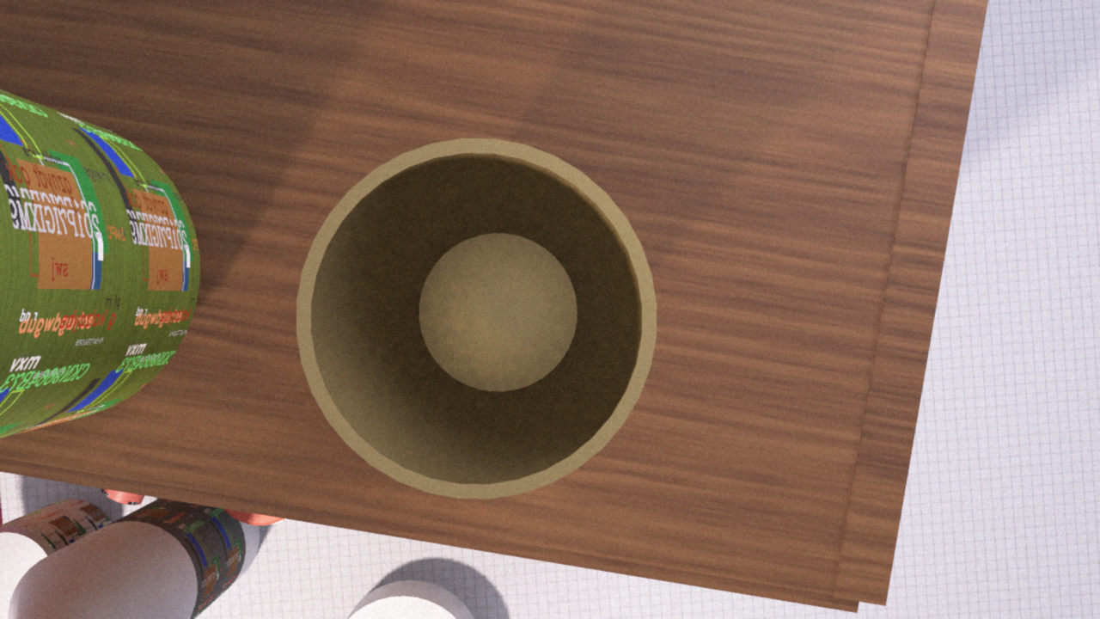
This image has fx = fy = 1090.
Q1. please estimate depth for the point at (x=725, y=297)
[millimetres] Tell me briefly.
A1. About 318 mm from the camera.

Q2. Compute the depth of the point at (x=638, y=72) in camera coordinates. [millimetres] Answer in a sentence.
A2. It's roughly 317 mm from the lens.

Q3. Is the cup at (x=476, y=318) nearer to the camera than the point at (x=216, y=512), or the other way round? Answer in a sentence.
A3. The cup at (x=476, y=318) sits closer.

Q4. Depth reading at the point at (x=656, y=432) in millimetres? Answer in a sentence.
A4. The depth is 318 mm.

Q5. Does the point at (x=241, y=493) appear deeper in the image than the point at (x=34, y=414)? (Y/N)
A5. Y

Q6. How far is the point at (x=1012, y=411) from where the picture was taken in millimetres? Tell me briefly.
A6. Maybe 880 mm.

